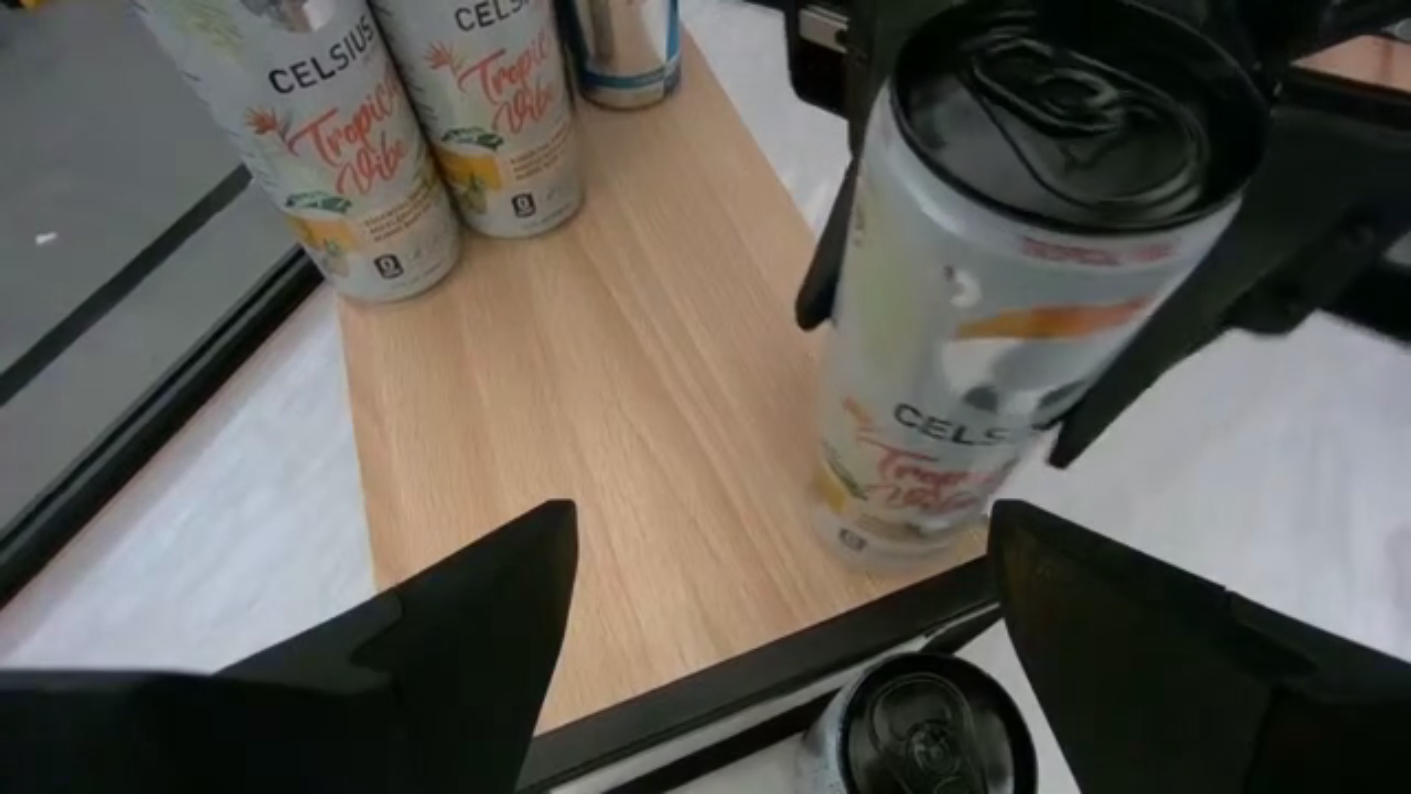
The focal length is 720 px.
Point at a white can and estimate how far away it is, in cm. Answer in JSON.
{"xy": [477, 54], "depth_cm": 22.6}
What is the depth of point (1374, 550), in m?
0.381
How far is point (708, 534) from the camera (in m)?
0.236
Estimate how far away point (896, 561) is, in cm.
21.6
